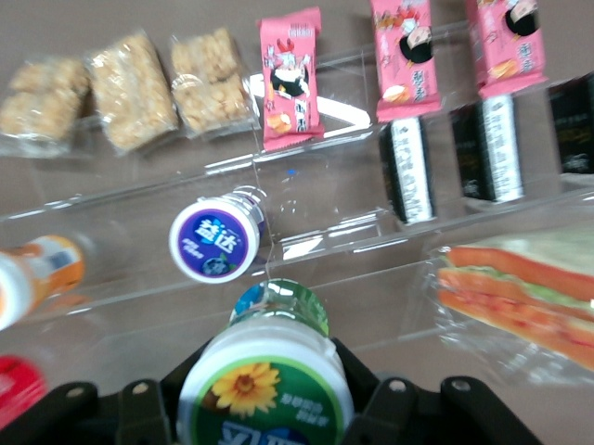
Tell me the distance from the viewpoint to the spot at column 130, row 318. Roughly 0.408 meters
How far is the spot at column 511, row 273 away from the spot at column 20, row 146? Roughly 0.414 meters
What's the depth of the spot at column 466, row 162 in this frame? Roughly 0.274 meters
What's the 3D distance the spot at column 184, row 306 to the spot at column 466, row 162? Roughly 0.325 meters
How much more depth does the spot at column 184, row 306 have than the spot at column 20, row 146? Roughly 0.076 meters
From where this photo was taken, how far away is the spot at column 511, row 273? Roughly 0.197 meters
